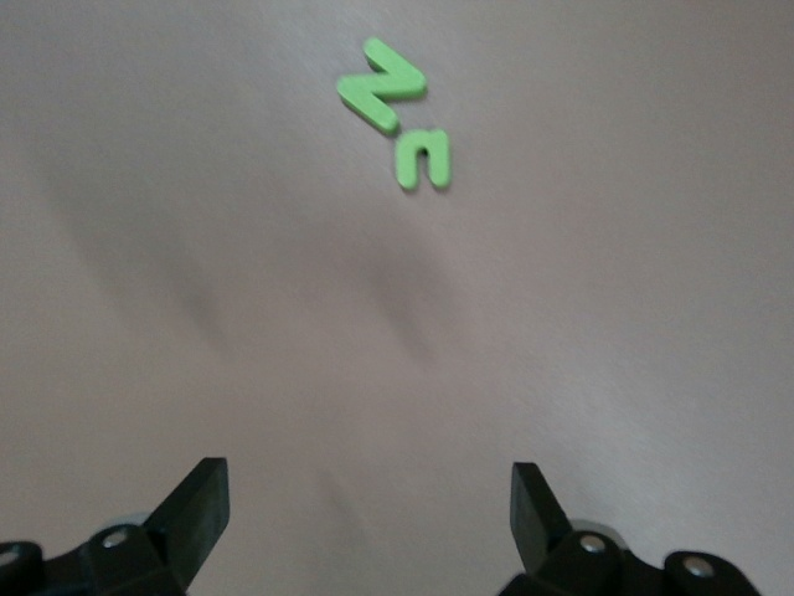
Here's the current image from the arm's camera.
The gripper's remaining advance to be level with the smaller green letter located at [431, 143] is 6 cm.
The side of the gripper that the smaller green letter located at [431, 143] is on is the right.
